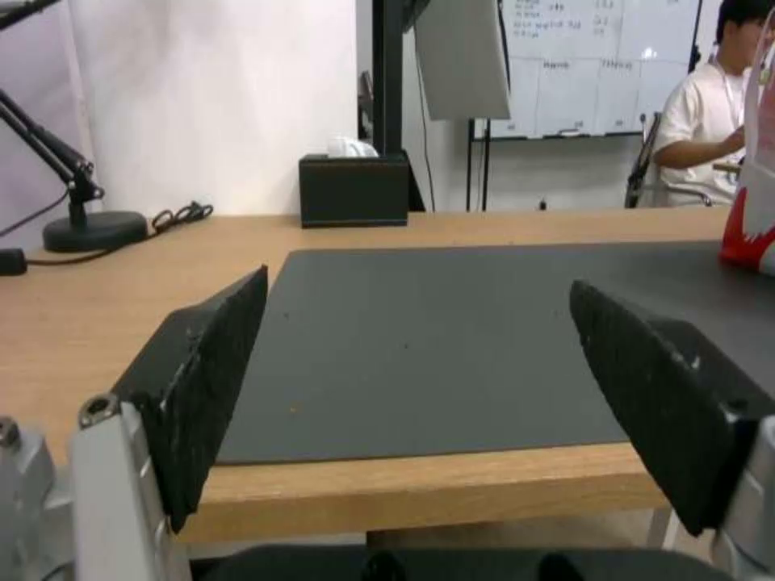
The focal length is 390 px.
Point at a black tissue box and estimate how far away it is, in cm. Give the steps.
Position in the image: (343, 190)
Endpoints: (299, 191), (407, 189)
Span in pixels = √((407 − 299)² + (191 − 189)²) = 108 px
Actual span ≈ 20.1 cm
Depth = focal length × actual span / span in pixels = 390 × 20.1 / 108 = 72.6 cm
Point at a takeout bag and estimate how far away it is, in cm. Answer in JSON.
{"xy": [749, 236], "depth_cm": 51.1}
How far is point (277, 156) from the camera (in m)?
0.83
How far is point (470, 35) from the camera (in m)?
1.72
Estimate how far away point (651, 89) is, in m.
2.84
